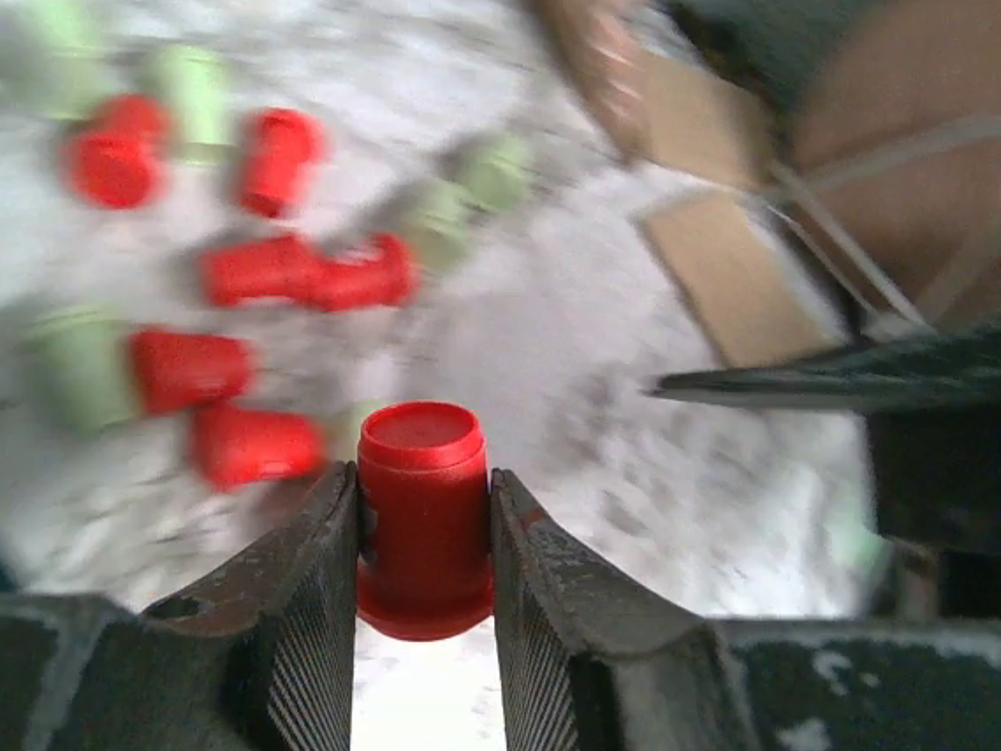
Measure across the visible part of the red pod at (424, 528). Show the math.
Physical span: about 4.9 cm
Edges: (424, 403), (424, 639)
Span in pixels = 639 - 403 = 236 px
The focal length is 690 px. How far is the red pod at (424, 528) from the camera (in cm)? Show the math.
Depth = focal length * physical span / span in pixels = 690 * 4.9 / 236 = 14.3 cm
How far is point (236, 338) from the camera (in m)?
0.302
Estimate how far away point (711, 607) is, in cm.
37.4
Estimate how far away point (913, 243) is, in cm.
48.2
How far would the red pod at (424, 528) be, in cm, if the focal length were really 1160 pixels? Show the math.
Depth = focal length * physical span / span in pixels = 1160 * 4.9 / 236 = 24.1 cm
